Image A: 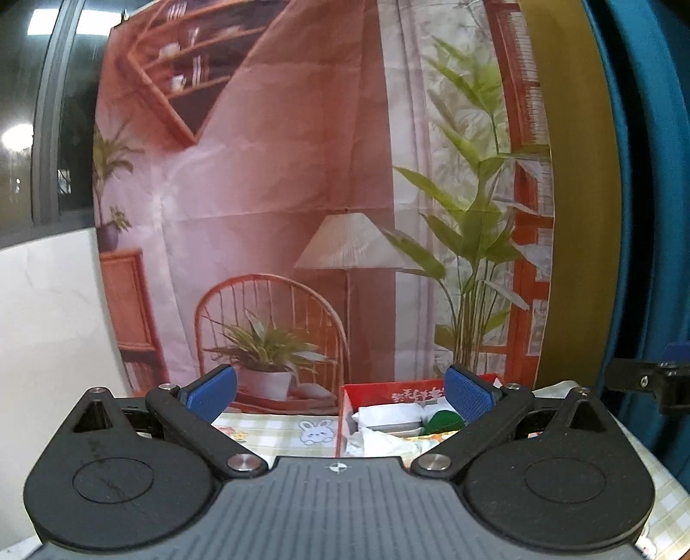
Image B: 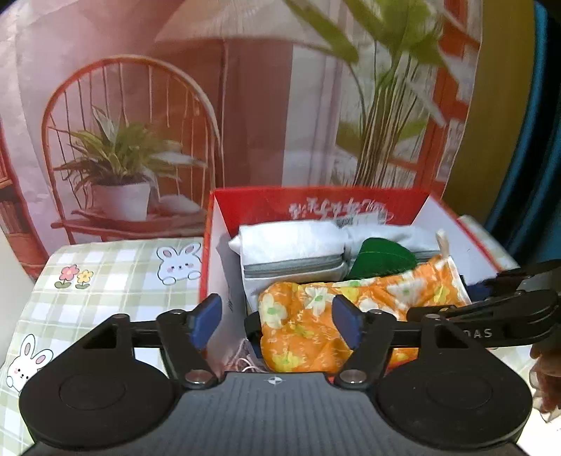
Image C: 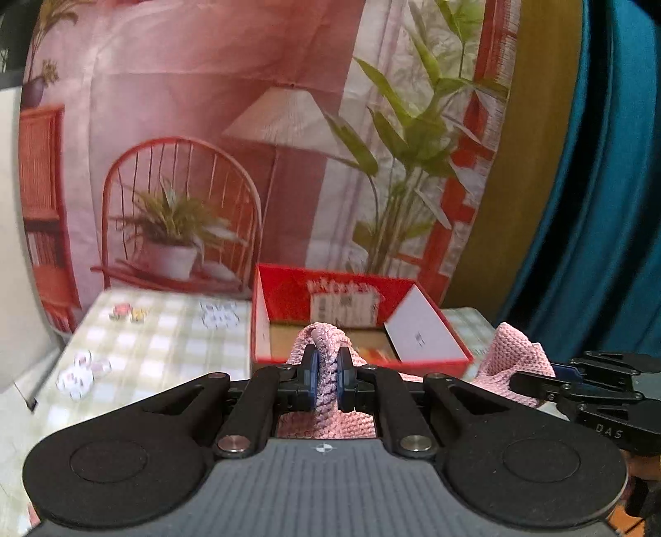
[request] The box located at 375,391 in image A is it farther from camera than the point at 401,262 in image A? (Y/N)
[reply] N
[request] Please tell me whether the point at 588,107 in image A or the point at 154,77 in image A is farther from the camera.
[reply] The point at 154,77 in image A
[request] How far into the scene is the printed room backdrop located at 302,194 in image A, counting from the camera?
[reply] 659mm
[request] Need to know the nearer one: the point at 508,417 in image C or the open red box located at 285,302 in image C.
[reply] The point at 508,417 in image C
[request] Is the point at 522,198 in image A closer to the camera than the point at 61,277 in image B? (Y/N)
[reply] N
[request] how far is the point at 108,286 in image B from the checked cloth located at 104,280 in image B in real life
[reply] 15mm
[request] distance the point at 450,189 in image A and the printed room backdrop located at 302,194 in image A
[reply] 313mm
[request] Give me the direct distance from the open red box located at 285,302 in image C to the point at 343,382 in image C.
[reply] 424mm
